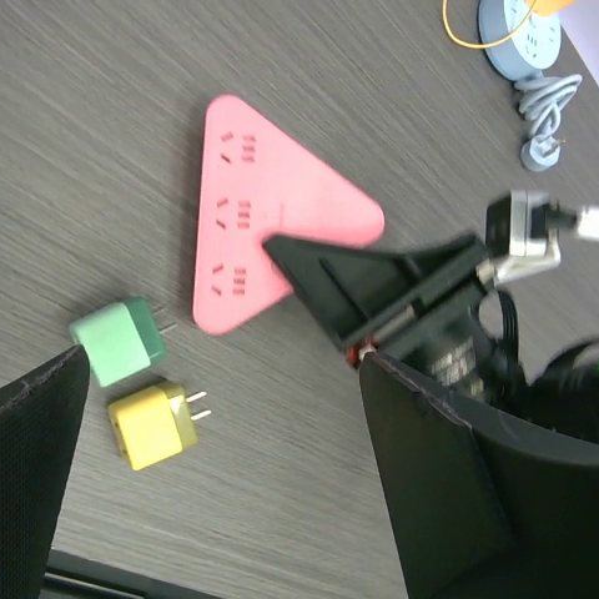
### If rows were numbered upward starting from the bottom edge, which of the socket or the yellow plug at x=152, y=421 would be in a higher-numbered row?
the socket

### To move the view from the socket over to the yellow plug, should the frame pan left or right?
left

### Is 'go left' good advice for getting the gripper to the adapter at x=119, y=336, judging by the camera view?
yes

### If the robot grabbed at the view's centre and missed the yellow plug, on which side of the yellow plug did that attempt land, left or right?
right

### If the adapter is the target, is a leftward correction in the camera view the wrong move?
no

